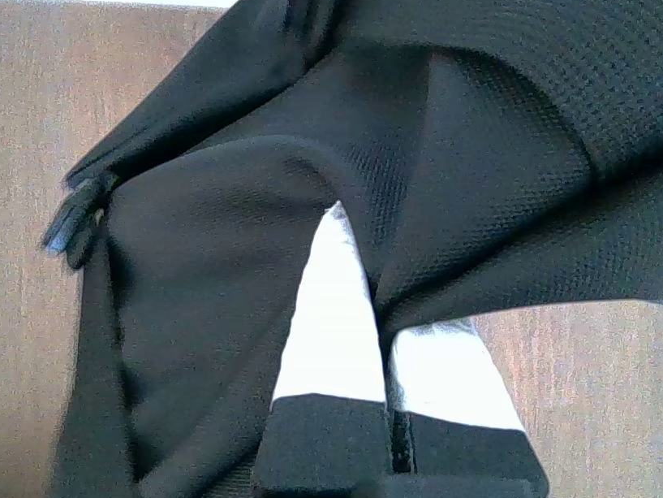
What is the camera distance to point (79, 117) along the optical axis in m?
0.604

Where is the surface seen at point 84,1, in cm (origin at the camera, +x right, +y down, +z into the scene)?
(-26.4, -26.5, 55.0)

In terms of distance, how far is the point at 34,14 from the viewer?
549mm

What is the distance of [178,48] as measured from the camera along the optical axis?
0.594 m

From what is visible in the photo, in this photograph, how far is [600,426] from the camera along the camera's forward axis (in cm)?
81.9

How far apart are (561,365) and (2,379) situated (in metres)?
0.761

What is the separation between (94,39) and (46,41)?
0.052 metres

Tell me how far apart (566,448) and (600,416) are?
0.254 ft

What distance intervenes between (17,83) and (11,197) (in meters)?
0.131

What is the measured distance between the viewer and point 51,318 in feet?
1.916

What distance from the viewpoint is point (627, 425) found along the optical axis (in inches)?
32.77

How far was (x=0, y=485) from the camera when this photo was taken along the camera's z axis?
561 millimetres

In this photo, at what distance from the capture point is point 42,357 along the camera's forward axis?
22.82 inches

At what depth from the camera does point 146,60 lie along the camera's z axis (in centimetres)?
60.5

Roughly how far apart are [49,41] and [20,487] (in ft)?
1.629

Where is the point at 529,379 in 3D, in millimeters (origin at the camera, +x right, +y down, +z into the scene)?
(300, 199, 796)

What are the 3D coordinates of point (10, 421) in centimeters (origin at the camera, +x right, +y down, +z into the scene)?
(-35.5, 19.1, 56.7)
